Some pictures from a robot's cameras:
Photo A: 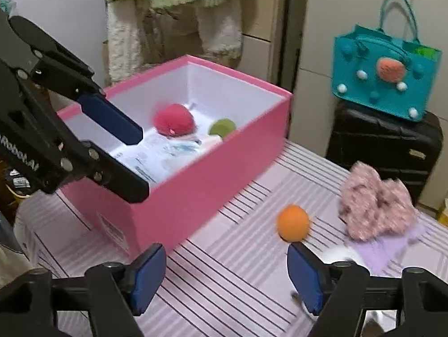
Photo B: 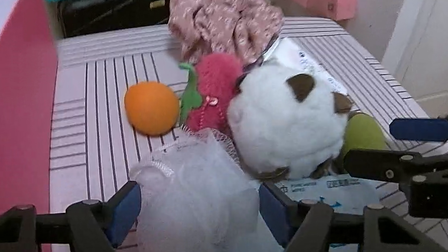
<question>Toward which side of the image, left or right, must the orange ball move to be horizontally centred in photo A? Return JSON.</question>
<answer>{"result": "left"}</answer>
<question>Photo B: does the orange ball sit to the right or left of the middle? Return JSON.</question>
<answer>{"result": "left"}</answer>
